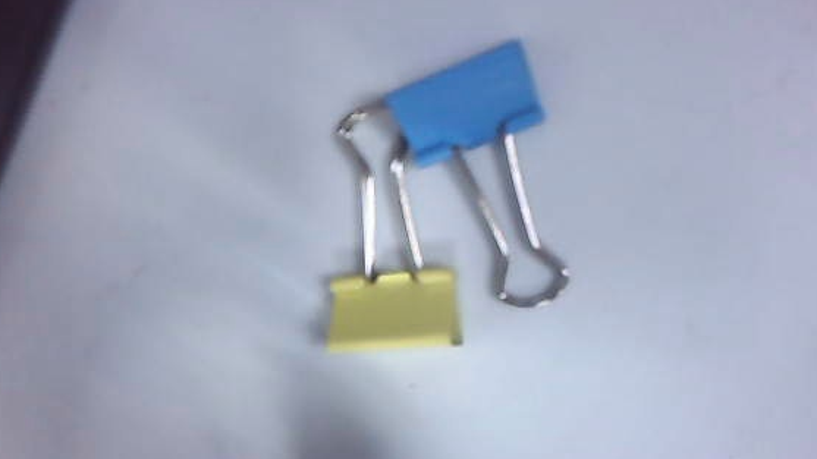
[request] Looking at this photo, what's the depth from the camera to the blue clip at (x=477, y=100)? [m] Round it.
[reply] approx. 0.12 m
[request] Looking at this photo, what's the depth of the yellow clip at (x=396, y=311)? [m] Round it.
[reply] approx. 0.13 m
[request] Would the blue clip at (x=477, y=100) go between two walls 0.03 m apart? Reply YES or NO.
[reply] YES
